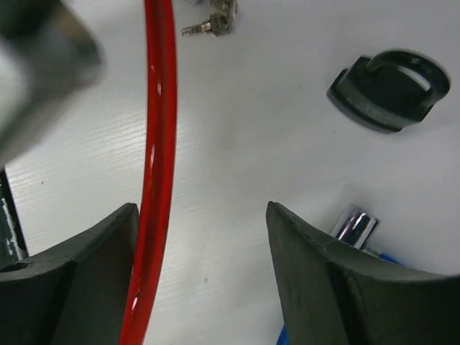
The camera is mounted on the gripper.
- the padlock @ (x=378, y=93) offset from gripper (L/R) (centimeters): right 11
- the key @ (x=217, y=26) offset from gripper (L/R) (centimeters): right 1
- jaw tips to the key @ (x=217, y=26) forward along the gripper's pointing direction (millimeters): 165
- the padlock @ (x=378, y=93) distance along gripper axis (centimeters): 7
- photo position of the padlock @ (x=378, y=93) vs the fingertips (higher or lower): higher
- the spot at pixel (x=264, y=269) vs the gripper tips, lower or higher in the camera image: lower
